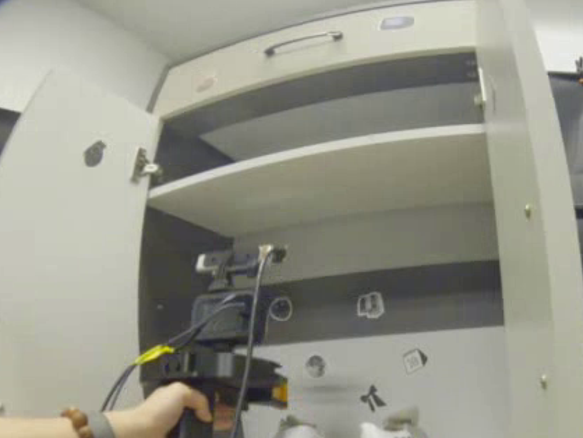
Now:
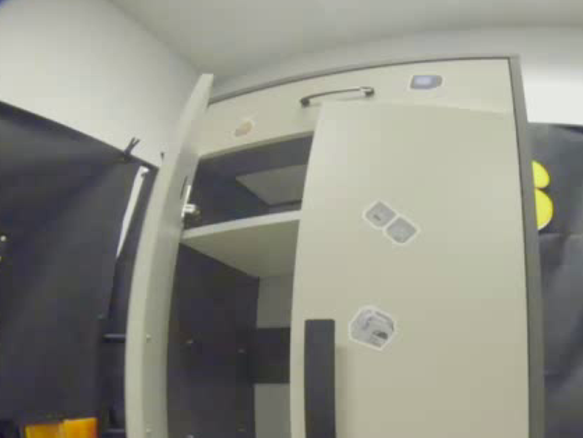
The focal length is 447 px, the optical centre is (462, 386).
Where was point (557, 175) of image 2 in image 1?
hidden
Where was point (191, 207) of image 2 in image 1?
[155, 167]
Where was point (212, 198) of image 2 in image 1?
[176, 158]
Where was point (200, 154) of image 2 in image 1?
[162, 113]
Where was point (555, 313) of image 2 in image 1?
hidden
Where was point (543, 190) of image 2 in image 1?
hidden
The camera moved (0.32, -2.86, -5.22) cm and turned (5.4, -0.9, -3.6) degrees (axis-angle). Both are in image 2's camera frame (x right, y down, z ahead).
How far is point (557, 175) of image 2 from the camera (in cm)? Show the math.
Match in image 1: hidden, so can't triangulate
Depth ~ 106.4 cm
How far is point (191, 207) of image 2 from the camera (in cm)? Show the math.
Match in image 1: (155, 167)
Lens distortion: too large to triangulate
Depth ~ 54.2 cm
